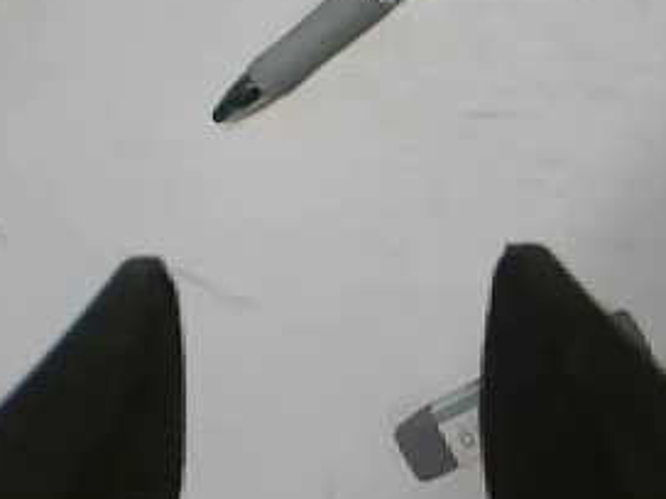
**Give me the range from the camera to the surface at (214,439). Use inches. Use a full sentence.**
Relative to the camera, the surface at (214,439) sits at a depth of 12.7 in.

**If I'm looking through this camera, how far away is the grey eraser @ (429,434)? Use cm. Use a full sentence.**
The range from the camera to the grey eraser @ (429,434) is 29.9 cm.

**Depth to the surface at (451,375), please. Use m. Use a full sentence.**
The camera sees the surface at (451,375) at a depth of 0.305 m.

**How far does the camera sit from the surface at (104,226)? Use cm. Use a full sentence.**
Looking through the camera, the surface at (104,226) is about 32.0 cm away.

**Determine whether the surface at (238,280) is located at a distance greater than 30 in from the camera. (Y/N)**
N

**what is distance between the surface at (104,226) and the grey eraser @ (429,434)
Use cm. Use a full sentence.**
The straight-line distance between the surface at (104,226) and the grey eraser @ (429,434) is 10.0 cm.

